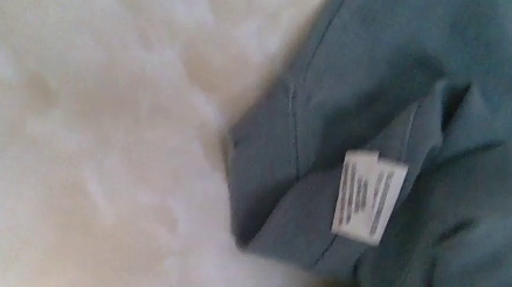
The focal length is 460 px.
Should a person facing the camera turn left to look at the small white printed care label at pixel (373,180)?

yes

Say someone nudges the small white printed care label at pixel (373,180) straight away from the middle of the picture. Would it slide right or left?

right

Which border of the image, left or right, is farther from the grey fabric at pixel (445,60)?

left

